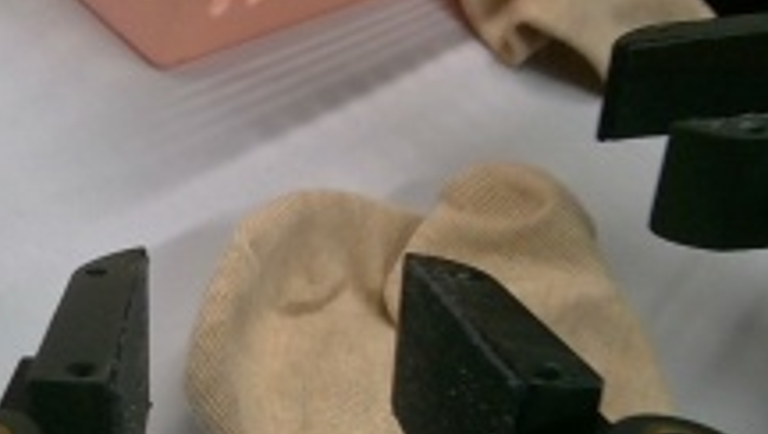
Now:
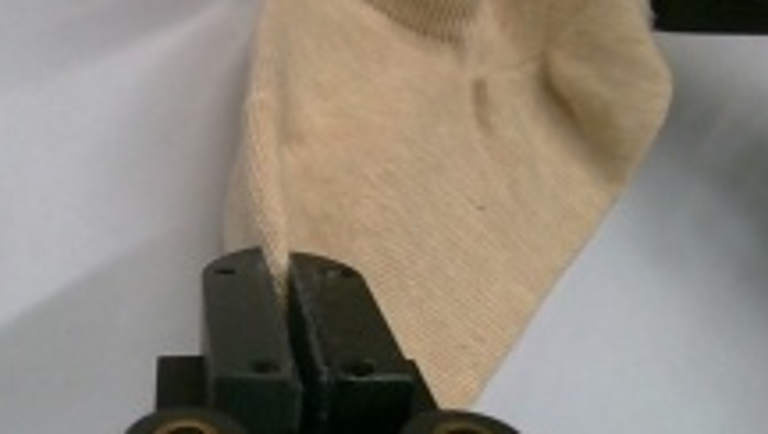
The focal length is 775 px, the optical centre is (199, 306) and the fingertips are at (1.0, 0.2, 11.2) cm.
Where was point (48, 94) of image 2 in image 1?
[126, 222]
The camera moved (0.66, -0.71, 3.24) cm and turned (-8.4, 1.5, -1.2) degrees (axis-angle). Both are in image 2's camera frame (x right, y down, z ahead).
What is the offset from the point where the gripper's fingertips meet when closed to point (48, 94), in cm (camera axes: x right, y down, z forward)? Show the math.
Same point in image 1: (126, 222)
Lens distortion: small
Corrected for the turn = (126, 222) rotated by (8.4, -1.5, 1.2) degrees = (106, 102)
Parallax in x = 106 - 48 = 58 px
Pixels from centre = 106 - 199 = -93 px
Depth = (focal length * move right - pixels from centre * move ahead) / parallax = (775 * 0.66 - (-93) * 3.24) / 58 = (511.5 - (-301.32)) / 58 = 812.82 / 58 = 14.0 cm
Right of the camera = (x - centre x) * depth / focal length = (48 - 199) * 14.0 / 775 = -2.7 cm
Down from the camera = (y - centre y) * depth / focal length = (94 - 306) * 14.0 / 775 = -3.8 cm
Offset = (right, down, depth) - fingertips = (-2.7, -3.8, 14.0) - (1.0, 0.2, 11.2) = (-3.7, -4.0, 2.8) cm
Between the fingers? no
